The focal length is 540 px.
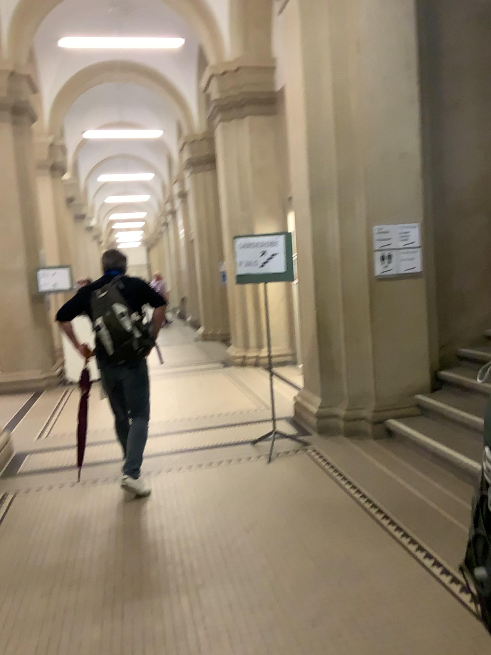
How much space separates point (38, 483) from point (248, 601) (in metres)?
2.33

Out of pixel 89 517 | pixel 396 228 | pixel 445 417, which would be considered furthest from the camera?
pixel 396 228

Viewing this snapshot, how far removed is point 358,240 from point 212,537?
274 cm

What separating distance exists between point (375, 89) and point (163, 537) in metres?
3.81

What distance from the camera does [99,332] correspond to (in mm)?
3760

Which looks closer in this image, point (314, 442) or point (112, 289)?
point (112, 289)

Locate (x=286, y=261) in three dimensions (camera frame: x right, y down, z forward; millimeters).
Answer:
(320, -518, 4363)

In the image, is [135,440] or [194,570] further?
[135,440]

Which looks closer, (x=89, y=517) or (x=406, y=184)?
(x=89, y=517)

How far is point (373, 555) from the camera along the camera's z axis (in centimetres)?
280

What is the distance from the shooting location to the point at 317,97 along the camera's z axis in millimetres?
4750

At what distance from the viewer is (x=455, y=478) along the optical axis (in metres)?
3.63

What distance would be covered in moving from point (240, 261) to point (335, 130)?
4.68ft

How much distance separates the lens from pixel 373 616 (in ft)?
7.57

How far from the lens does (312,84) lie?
480 cm

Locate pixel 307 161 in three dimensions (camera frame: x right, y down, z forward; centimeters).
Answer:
(54, -147, 486)

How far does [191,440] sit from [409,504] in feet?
7.19

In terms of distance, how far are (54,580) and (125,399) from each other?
1380 millimetres

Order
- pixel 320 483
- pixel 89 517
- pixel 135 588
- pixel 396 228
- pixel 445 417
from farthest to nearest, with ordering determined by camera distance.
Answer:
1. pixel 396 228
2. pixel 445 417
3. pixel 320 483
4. pixel 89 517
5. pixel 135 588

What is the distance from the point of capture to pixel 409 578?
258 cm

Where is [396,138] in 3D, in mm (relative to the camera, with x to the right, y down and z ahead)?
(1269, -1586, 4605)

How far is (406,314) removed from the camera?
188 inches

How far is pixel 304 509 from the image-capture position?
341cm
